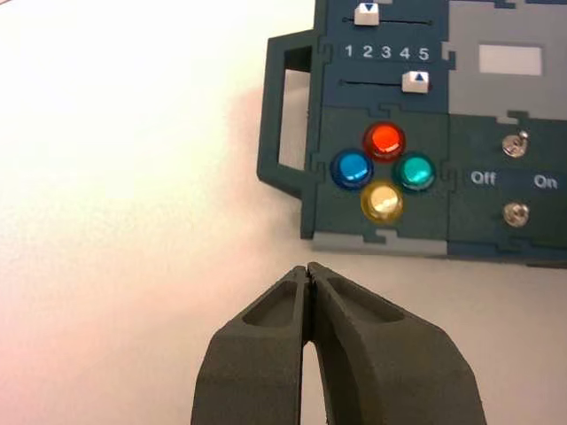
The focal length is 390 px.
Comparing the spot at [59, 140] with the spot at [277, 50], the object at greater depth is the spot at [59, 140].
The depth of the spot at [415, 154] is 291 mm.
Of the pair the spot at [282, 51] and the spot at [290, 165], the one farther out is the spot at [290, 165].
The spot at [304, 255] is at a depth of 372 mm.
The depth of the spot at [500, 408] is 345 mm.
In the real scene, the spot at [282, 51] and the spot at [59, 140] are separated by 253 mm, point to point.
